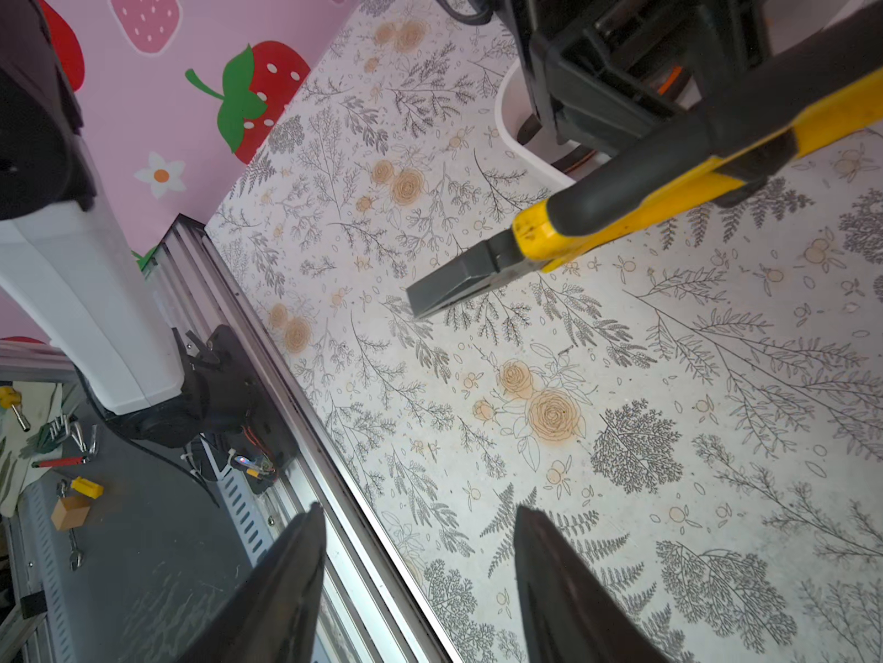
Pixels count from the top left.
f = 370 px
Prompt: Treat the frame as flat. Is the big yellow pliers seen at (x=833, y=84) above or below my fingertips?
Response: above

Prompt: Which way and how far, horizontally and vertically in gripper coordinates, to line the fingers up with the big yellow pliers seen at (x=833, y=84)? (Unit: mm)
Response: 102 millimetres to the right and 97 millimetres up

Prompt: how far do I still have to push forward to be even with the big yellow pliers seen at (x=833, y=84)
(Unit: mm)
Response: approx. 45 millimetres

